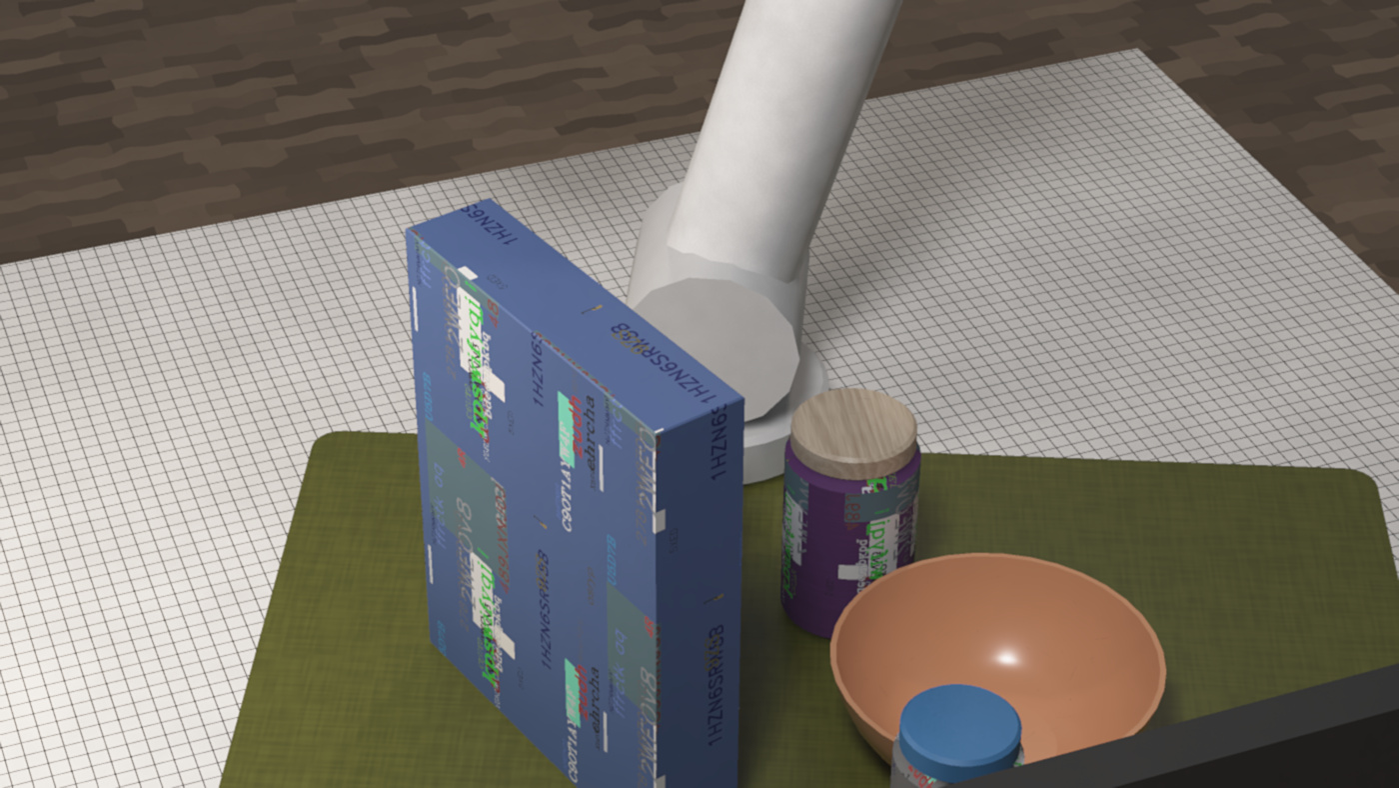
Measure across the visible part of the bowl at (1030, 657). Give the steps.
Physical size ≈ 17.3 cm
Edge pixels: (830, 660), (1163, 656)
Size in the image = sqrt((1163 - 830)^2 + (660 - 656)^2) = 333 px
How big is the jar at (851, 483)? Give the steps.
Physical size ≈ 11.7 cm
Edge pixels: (847, 604), (855, 388)
Size in the image = sqrt((855 - 847)^2 + (604 - 388)^2) = 216 px
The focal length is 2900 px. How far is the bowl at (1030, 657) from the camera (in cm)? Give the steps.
Distance from the camera = focal length * physical size / size in the image = 2900 * 17.3 / 333 = 150.7 cm
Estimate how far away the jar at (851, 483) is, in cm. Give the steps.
Distance from the camera = focal length * physical size / size in the image = 2900 * 11.7 / 216 = 157.1 cm
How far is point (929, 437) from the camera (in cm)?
176.3
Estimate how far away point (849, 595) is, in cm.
157.9
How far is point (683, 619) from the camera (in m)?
1.381
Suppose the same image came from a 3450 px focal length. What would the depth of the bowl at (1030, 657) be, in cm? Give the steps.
Distance from the camera = focal length * physical size / size in the image = 3450 * 17.3 / 333 = 179.2 cm
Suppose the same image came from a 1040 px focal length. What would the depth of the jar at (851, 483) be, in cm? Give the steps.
Distance from the camera = focal length * physical size / size in the image = 1040 * 11.7 / 216 = 56.3 cm
